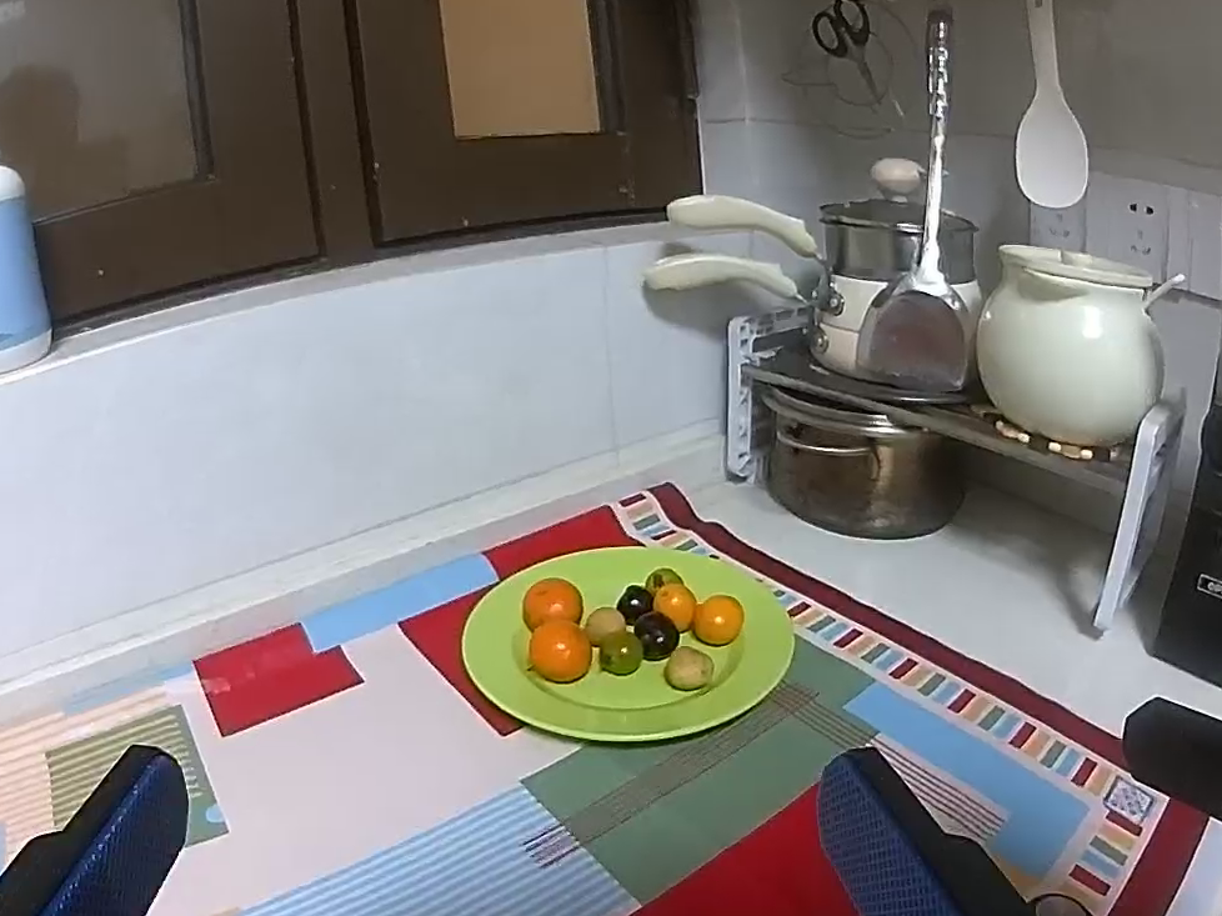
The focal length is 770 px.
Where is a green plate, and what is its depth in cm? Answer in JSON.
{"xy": [605, 704], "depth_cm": 45.9}
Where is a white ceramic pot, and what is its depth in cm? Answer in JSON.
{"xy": [1070, 349], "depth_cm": 40.3}
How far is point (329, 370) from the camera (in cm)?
52.5
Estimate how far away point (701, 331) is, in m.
0.69
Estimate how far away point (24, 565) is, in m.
0.45
